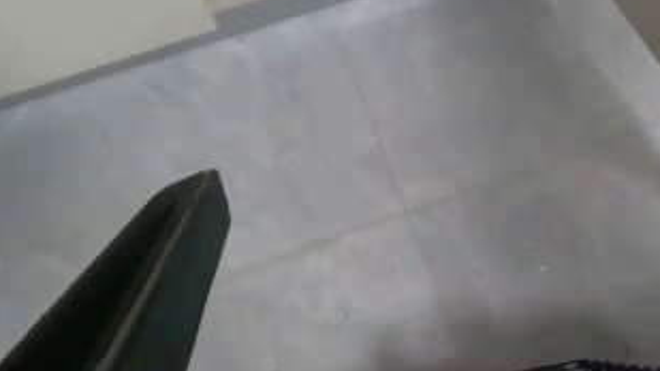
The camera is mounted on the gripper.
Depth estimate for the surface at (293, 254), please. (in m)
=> 0.716 m
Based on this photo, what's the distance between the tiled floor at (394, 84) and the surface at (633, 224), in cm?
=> 29.8 cm
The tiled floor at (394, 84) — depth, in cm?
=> 75.2 cm
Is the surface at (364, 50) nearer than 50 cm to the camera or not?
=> no
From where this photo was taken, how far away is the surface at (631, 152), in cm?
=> 72.0 cm
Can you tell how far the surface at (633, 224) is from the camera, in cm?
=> 70.6 cm
